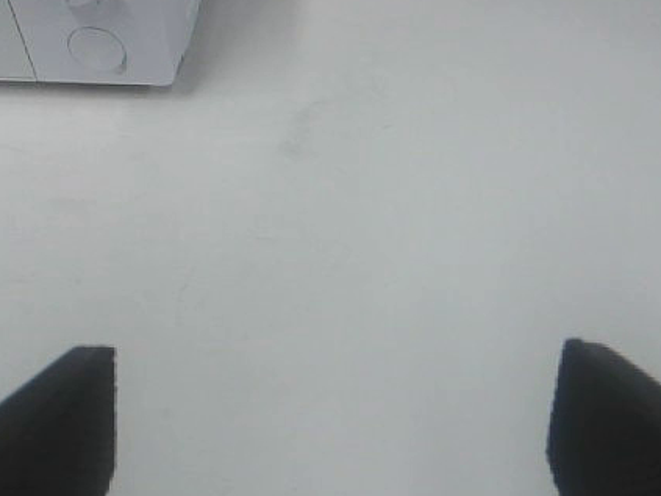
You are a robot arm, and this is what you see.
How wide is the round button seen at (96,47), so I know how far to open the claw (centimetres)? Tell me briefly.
Probably around 3.5 cm.
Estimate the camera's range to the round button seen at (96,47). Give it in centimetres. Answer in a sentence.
Its depth is about 50.3 cm.
